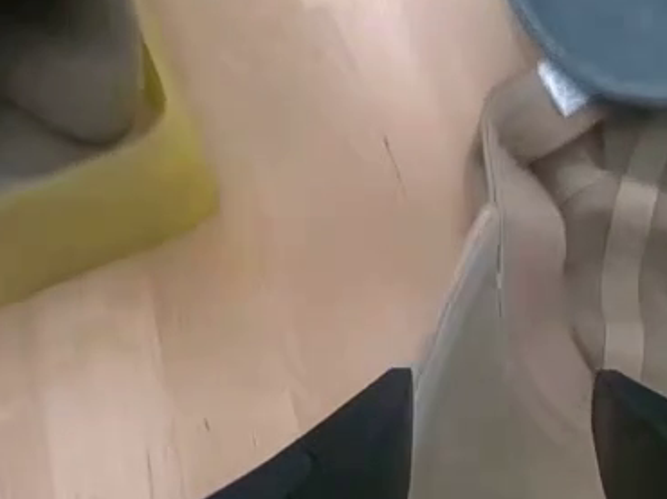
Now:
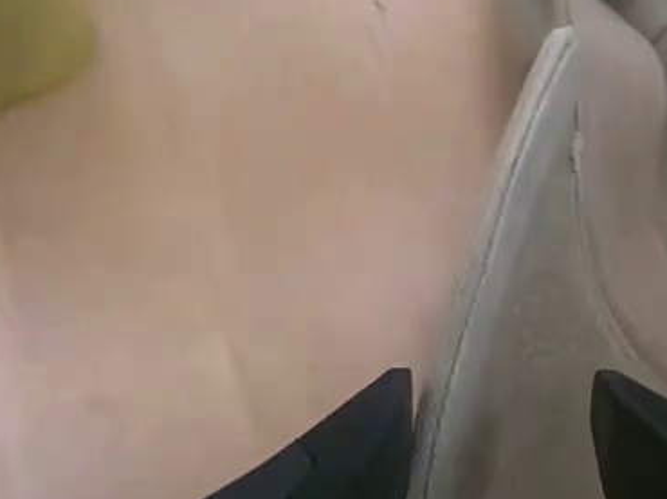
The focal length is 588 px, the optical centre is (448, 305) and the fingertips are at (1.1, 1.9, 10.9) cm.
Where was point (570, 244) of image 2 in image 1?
[495, 335]
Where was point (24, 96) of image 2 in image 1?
[170, 234]
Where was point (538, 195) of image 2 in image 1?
[472, 303]
